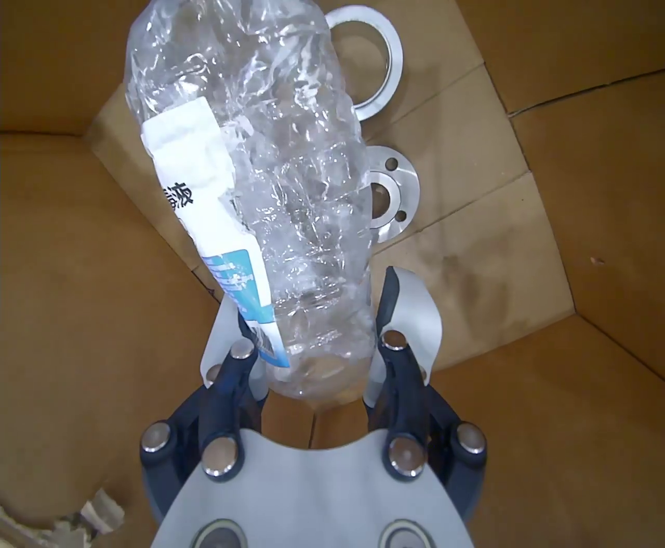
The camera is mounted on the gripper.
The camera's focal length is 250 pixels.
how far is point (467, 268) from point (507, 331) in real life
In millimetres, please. 58
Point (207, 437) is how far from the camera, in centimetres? 6.3
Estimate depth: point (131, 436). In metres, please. 0.117
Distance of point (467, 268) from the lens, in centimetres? 16.7
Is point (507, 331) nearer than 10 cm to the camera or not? Nope
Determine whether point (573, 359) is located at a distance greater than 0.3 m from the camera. Nope
